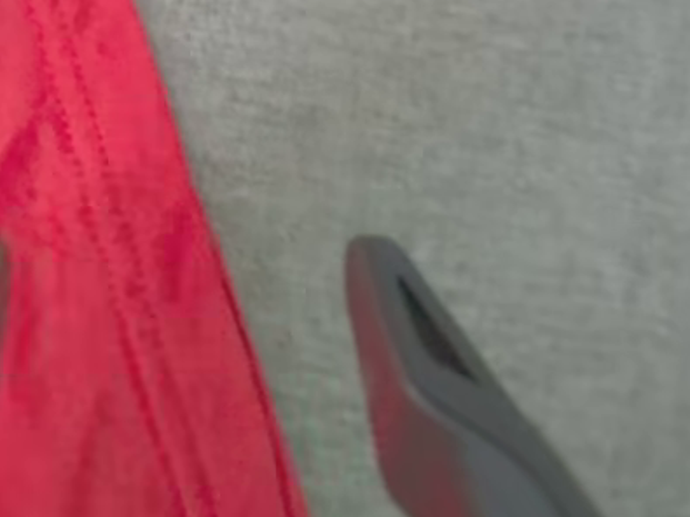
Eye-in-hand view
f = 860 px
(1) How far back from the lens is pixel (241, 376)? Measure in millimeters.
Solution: 147 mm.
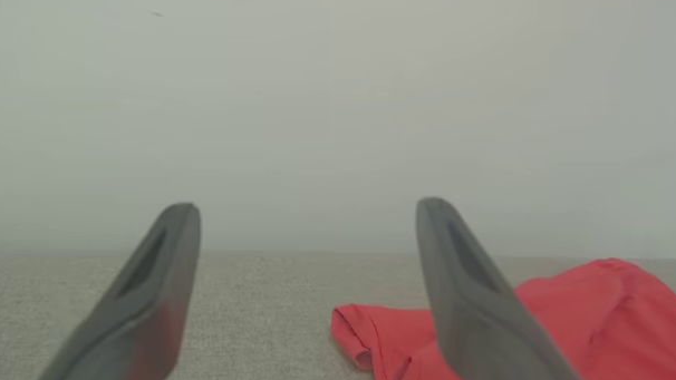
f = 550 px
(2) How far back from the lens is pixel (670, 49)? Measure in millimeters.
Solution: 668 mm.
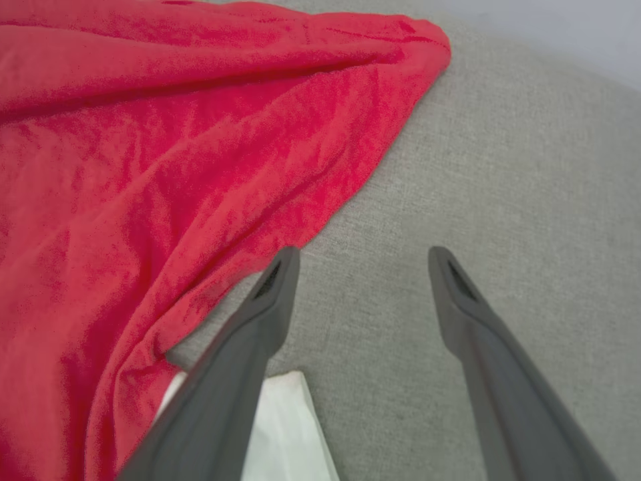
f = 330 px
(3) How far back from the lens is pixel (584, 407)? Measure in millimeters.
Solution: 161 mm.
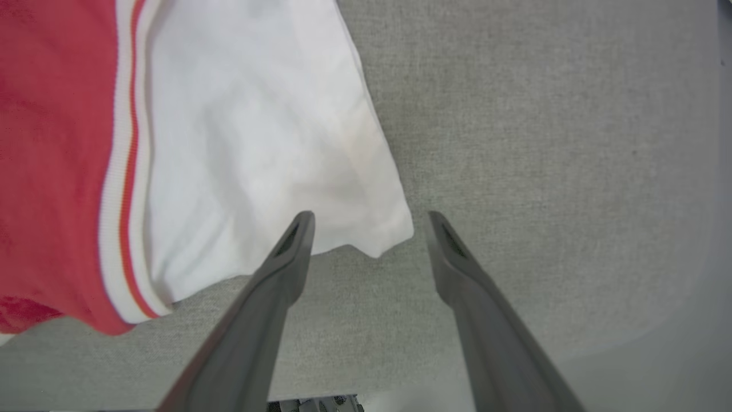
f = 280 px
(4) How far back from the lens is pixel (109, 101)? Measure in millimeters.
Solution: 108 mm.
